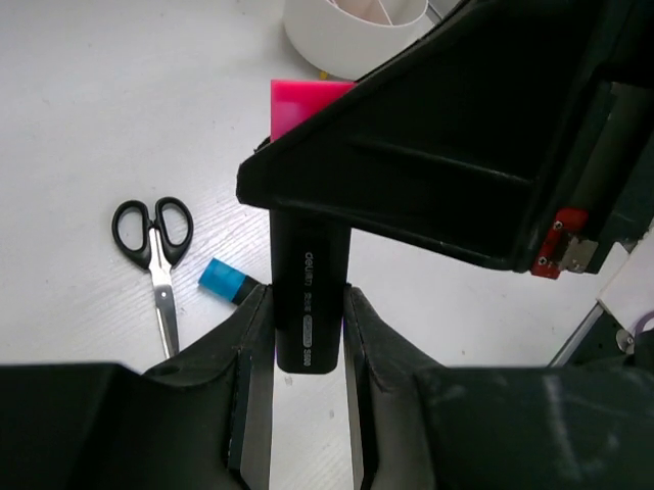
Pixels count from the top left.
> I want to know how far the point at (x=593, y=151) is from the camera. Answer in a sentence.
The point at (x=593, y=151) sits about 0.091 m away.
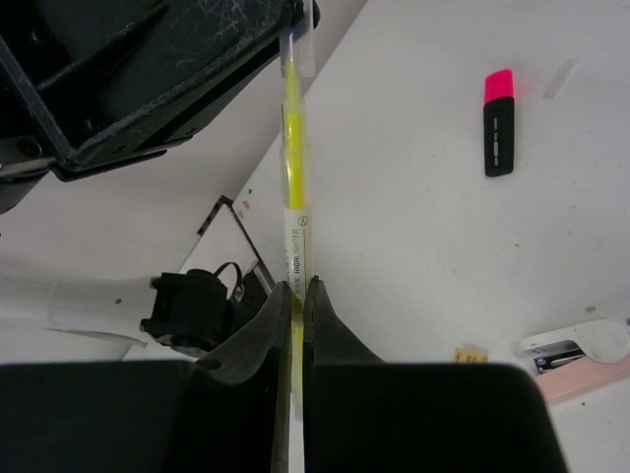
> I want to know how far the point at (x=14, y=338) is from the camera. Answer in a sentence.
The point at (x=14, y=338) sits about 0.706 m away.
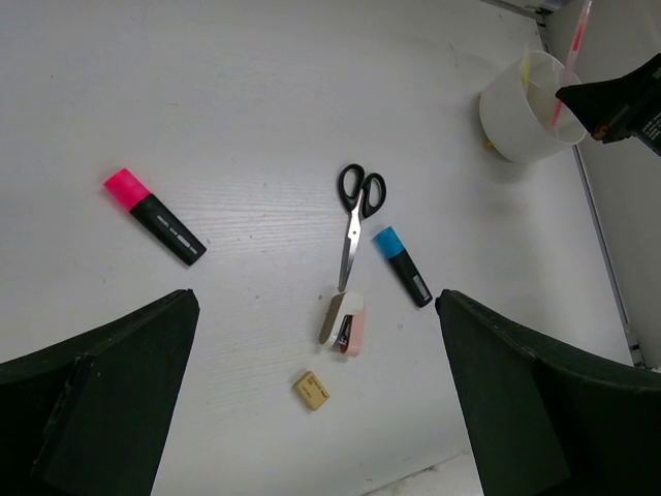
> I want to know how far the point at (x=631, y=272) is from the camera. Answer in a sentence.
The point at (x=631, y=272) sits about 0.736 m away.
